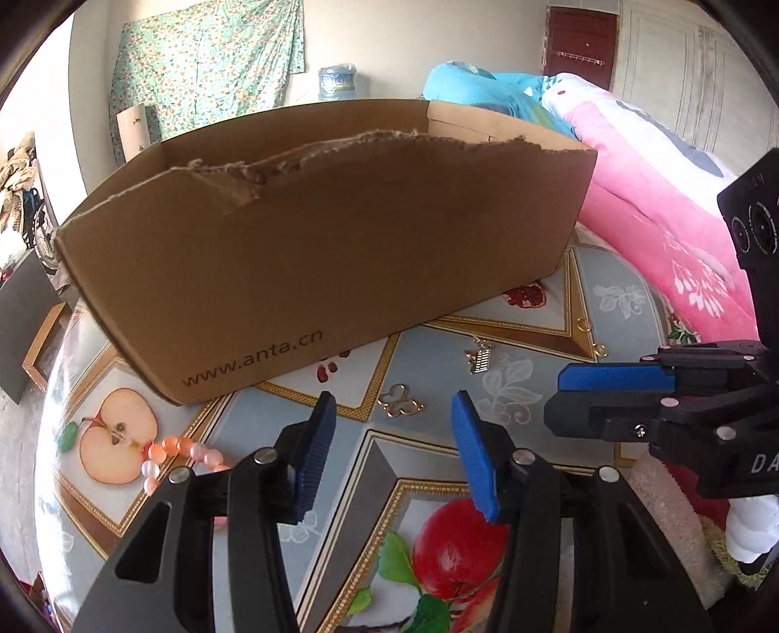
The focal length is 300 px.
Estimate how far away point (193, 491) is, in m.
0.06
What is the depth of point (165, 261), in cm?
7.8
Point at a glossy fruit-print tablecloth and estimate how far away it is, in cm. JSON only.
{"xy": [526, 395], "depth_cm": 14.7}
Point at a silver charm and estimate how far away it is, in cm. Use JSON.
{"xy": [480, 361], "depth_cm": 16.1}
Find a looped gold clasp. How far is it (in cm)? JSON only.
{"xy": [400, 400], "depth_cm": 14.3}
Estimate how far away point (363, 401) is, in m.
0.14
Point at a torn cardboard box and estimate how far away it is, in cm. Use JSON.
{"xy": [317, 253], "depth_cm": 10.9}
